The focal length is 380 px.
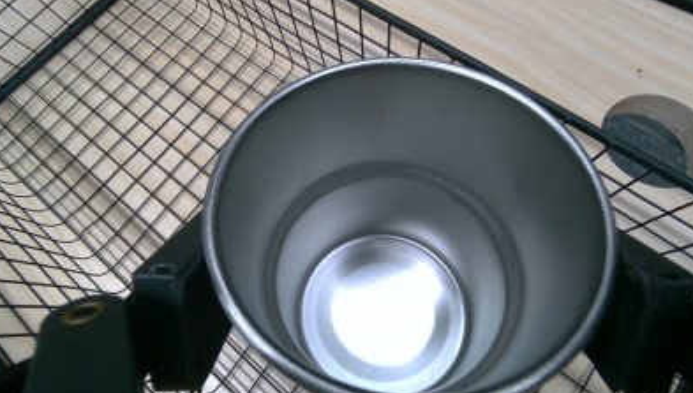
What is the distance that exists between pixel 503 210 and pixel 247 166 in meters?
0.06

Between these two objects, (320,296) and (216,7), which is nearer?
(320,296)

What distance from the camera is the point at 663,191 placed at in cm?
17.1

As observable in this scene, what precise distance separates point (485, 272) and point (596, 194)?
0.139 ft

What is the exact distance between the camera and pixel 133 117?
0.706 ft

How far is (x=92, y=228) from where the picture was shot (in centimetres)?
19.7

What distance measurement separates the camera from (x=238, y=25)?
0.22 meters

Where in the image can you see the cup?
(381, 309)

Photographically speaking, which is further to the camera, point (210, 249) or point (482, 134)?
point (482, 134)

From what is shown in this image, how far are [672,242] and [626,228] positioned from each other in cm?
1.9

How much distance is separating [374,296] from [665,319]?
0.263 feet

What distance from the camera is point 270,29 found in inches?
8.84

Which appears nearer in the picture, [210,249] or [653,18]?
[210,249]

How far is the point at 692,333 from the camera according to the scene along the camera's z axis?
6.1 cm

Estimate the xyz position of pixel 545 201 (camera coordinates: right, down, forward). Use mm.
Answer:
(44, 1, 84)

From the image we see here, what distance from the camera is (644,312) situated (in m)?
0.06

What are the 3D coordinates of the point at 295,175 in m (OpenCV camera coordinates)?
(-0.013, -0.005, 0.097)

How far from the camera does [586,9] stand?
0.21 metres
